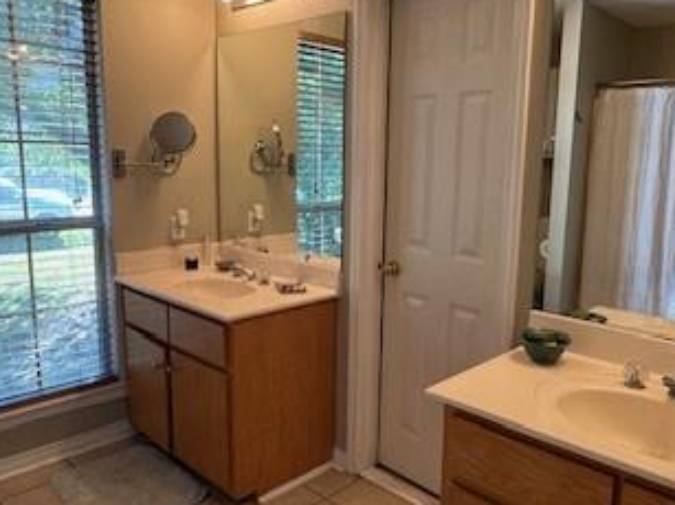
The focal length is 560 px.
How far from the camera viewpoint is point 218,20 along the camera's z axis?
2817mm

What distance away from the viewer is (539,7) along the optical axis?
1635mm

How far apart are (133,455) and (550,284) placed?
2.03 metres

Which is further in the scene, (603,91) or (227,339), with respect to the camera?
(227,339)

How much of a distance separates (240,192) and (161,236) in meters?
0.44

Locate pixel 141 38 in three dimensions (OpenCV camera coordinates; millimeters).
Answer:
(-875, -979, 2614)

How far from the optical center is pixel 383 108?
2.22m

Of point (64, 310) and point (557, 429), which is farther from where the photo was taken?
point (64, 310)

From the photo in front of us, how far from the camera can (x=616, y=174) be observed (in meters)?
1.56

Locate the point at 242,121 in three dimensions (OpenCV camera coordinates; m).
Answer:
(-0.45, -0.64, 2.77)

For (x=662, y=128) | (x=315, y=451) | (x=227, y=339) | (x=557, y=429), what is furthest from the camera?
(x=315, y=451)

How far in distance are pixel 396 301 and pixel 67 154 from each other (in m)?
1.57

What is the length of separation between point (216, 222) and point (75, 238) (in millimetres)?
663

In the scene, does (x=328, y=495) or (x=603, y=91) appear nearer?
(x=603, y=91)

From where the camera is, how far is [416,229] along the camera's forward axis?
7.22 ft

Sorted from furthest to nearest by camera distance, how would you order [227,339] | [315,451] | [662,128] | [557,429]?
[315,451], [227,339], [662,128], [557,429]

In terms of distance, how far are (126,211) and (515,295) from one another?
1825 millimetres

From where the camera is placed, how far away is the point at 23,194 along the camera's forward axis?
2.43m

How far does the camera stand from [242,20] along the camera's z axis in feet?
8.81

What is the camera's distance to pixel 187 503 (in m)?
2.28

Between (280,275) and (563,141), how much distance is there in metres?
1.46

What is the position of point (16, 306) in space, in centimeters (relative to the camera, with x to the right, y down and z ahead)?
(-135, 23, 250)

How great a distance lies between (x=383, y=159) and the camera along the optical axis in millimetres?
2260
